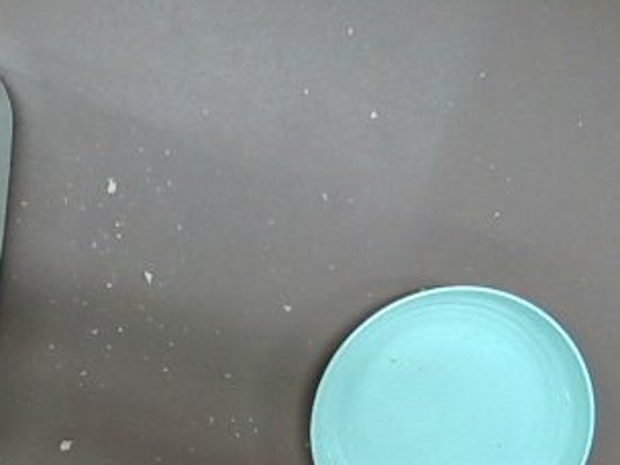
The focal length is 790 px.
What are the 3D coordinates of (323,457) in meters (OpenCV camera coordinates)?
(0.009, 0.158, 0.546)

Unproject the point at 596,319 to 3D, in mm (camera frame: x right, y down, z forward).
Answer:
(201, 63, 583)

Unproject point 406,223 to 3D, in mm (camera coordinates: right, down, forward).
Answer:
(65, -5, 558)

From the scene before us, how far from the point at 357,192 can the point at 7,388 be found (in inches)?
10.97

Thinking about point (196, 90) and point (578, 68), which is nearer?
point (196, 90)

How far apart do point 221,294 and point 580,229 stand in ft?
0.83

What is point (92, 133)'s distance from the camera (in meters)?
0.52

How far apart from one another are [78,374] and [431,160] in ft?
0.93

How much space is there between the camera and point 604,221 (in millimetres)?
578

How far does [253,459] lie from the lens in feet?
1.82

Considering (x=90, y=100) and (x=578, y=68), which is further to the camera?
(x=578, y=68)

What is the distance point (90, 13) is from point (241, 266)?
0.633 ft

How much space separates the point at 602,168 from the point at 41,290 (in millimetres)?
394

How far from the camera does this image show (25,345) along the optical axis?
52.5 centimetres

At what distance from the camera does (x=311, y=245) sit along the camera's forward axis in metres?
0.55

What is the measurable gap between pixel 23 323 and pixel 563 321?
0.38 m

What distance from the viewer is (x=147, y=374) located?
539 millimetres

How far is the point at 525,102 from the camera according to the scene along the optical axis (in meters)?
0.56

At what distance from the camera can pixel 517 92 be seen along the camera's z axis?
0.56 metres

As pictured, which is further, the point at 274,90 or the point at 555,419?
the point at 555,419

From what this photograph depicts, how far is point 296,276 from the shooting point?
54.9cm
